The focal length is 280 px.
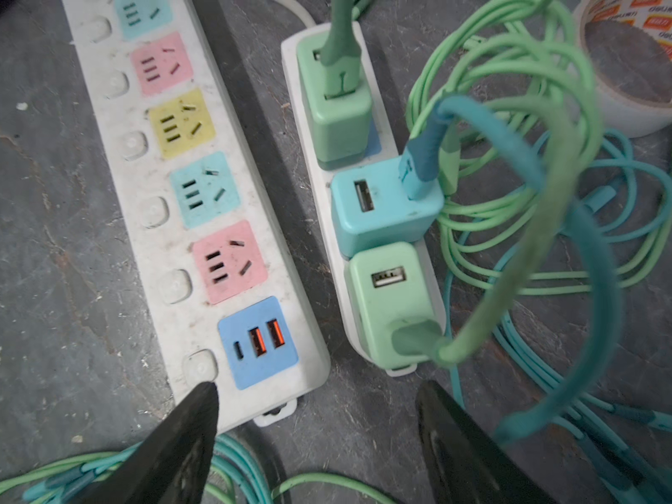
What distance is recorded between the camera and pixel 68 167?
0.19 meters

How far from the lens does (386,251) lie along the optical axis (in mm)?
107

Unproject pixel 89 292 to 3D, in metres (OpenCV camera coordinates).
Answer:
(-0.162, 0.025, 0.175)

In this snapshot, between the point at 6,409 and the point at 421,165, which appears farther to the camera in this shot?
the point at 6,409

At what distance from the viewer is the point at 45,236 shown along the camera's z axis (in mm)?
180

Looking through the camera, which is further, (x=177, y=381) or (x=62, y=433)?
(x=62, y=433)

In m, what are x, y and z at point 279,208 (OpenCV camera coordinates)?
(-0.038, -0.027, 0.182)

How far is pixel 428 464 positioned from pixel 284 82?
21.4 cm

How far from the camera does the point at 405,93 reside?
0.20 metres

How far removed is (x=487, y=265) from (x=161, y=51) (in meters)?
0.24

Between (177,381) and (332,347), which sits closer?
(177,381)

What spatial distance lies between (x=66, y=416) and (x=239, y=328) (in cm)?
12.8

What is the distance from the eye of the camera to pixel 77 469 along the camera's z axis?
0.491 feet

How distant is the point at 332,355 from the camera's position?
0.17m

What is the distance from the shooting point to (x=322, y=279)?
0.18 meters

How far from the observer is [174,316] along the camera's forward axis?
14.5cm

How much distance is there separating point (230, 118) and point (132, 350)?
5.79 inches
